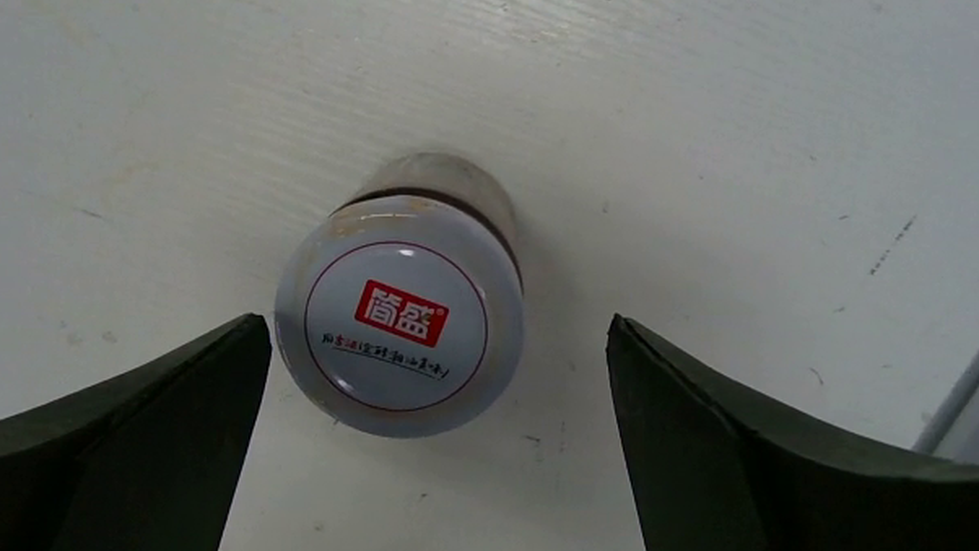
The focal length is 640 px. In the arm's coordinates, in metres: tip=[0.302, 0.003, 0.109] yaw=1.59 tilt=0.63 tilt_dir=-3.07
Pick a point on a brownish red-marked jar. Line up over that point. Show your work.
Brownish red-marked jar: at (400, 314)
Where the gripper would land: (437, 327)
Error right in the picture ~ -0.009 m
Error up in the picture ~ 0.002 m
Picture right, in the arm's axes = (cos(yaw), sin(yaw)) = (cos(1.59), sin(1.59)) = (-0.019, 1.000)
Picture up, in the arm's axes = (-sin(yaw), cos(yaw)) = (-1.000, -0.019)
Move = error right * picture right + error up * picture up = -0.009 * (-0.019, 1.000) + 0.002 * (-1.000, -0.019) = (-0.002, -0.009) m
Target = tip + move = (0.302, 0.003) + (-0.002, -0.009) = (0.300, -0.006) m
Length of the move = sqrt((-0.002)**2 + (-0.009)**2) = 0.009 m
Already lined up (within 0.02 m)? 0.009 < 0.02, so yes
